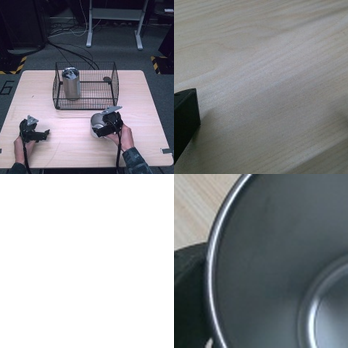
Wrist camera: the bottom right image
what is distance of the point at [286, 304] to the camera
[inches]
About 4.4 in.
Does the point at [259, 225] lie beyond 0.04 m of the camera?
Yes.
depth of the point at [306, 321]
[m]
Estimated at 0.118 m.
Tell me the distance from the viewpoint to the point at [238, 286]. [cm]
The camera is 9.4 cm from the point at [238, 286].
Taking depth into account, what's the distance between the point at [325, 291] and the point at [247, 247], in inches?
About 1.6 in apart.
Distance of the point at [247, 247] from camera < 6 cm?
No.
